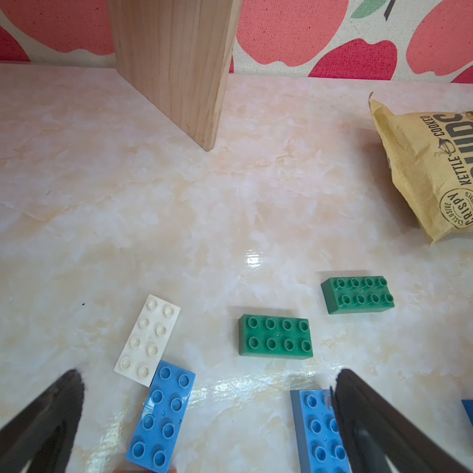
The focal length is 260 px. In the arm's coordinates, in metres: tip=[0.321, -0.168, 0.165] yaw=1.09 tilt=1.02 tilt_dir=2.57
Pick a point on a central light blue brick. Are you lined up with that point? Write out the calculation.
Central light blue brick: at (313, 430)
Going straight down, the gripper lands at: (186, 392)
Offset right in the picture ≈ 0.101 m
Offset up in the picture ≈ -0.024 m
Picture right, in the arm's axes = (cos(yaw), sin(yaw)) = (cos(1.09), sin(1.09)) = (0.462, 0.887)
Picture up, in the arm's axes = (-sin(yaw), cos(yaw)) = (-0.887, 0.462)
Move = offset right * picture right + offset up * picture up = 0.101 * (0.462, 0.887) + (-0.024) * (-0.887, 0.462) = (0.068, 0.078) m
Goal = tip + move = (0.321, -0.168) + (0.068, 0.078) = (0.389, -0.090) m
Distance to move = sqrt(0.068^2 + 0.078^2) = 0.103 m
Lined up (within 0.02 m)? 0.103 >= 0.02, so no
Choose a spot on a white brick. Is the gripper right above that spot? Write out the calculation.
White brick: at (148, 341)
Going straight down, the gripper lands at: (186, 392)
Offset right in the picture ≈ -0.034 m
Offset up in the picture ≈ 0.034 m
Picture right, in the arm's axes = (cos(yaw), sin(yaw)) = (cos(1.09), sin(1.09)) = (0.462, 0.887)
Picture up, in the arm's axes = (-sin(yaw), cos(yaw)) = (-0.887, 0.462)
Move = offset right * picture right + offset up * picture up = -0.034 * (0.462, 0.887) + 0.034 * (-0.887, 0.462) = (-0.046, -0.014) m
Goal = tip + move = (0.321, -0.168) + (-0.046, -0.014) = (0.275, -0.182) m
Distance to move = sqrt((-0.046)^2 + (-0.014)^2) = 0.048 m
Lined up (within 0.02 m)? 0.048 >= 0.02, so no
